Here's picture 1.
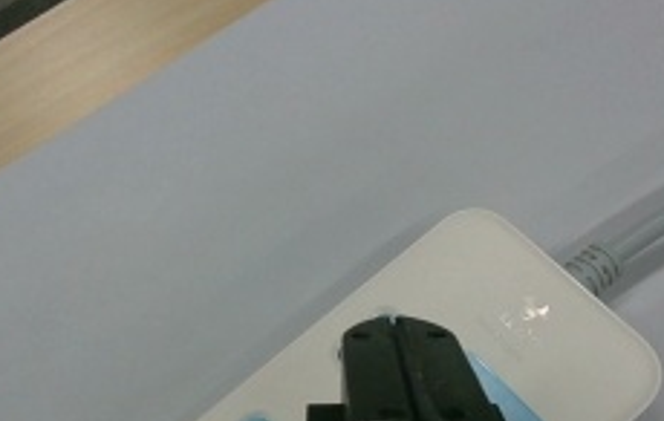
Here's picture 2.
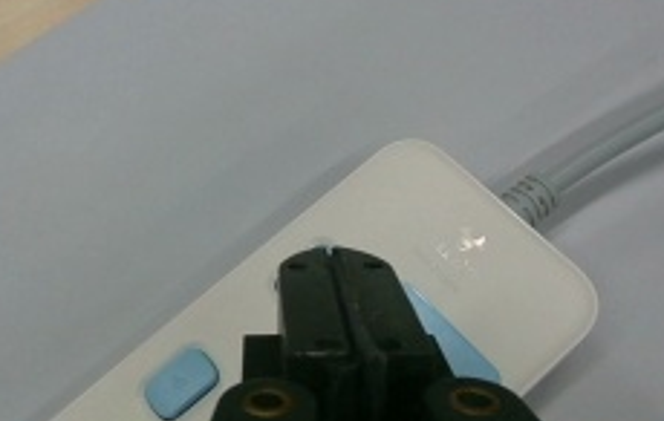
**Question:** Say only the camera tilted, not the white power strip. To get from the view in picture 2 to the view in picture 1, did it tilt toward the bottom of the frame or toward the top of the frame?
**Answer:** Toward the top of the frame.

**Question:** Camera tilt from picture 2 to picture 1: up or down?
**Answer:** Up.

